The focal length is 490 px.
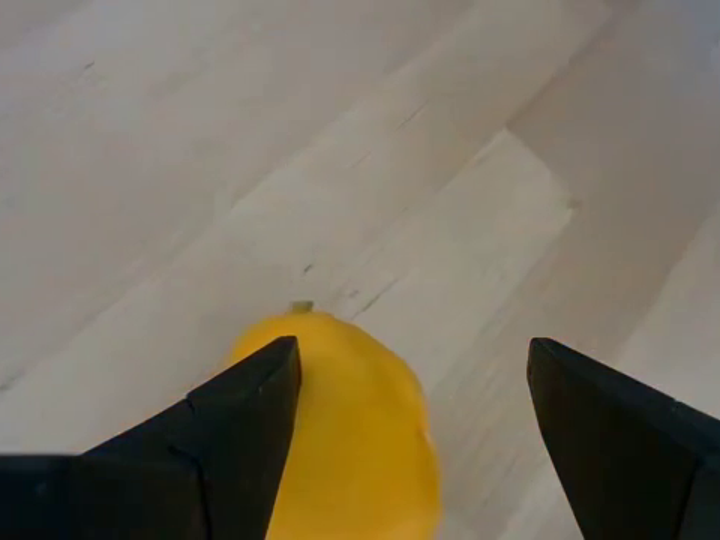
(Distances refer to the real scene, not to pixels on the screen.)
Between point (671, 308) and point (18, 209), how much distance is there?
266 mm

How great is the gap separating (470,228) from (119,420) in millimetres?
148

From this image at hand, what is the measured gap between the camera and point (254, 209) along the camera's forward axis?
0.181 metres

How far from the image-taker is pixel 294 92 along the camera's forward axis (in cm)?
19.5

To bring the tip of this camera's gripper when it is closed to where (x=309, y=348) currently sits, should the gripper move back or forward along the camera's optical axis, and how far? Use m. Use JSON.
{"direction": "forward", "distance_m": 0.027}

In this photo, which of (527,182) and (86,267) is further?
(527,182)

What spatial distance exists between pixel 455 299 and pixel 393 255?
0.031m

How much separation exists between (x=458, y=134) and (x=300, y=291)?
3.91 inches

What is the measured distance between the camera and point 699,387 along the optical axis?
213mm

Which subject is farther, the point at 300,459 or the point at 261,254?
the point at 261,254

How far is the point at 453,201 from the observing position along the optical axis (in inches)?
8.09

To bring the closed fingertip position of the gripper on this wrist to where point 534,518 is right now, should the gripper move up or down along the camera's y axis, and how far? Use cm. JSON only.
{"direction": "down", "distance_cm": 7.6}

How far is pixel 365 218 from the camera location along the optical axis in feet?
0.632

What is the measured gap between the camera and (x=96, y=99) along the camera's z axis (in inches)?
6.82

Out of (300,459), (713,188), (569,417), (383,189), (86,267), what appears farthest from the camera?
(713,188)

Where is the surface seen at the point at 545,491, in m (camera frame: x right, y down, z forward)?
(0.073, 0.087, 0.189)

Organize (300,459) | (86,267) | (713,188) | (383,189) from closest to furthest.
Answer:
(300,459) → (86,267) → (383,189) → (713,188)

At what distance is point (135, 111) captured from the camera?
6.94 inches

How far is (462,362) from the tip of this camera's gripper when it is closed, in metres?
0.089

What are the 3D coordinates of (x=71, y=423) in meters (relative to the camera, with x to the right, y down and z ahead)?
(-0.090, 0.048, 0.150)

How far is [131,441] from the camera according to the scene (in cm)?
6.2

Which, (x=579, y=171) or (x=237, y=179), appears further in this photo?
(x=579, y=171)

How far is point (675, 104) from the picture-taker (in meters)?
0.248

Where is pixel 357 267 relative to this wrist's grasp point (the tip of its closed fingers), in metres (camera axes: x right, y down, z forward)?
(-0.012, -0.021, 0.078)

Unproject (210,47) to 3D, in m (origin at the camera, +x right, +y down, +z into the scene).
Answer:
(-0.058, -0.087, 0.190)

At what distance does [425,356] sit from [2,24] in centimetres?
19.2

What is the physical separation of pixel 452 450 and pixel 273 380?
0.392 feet
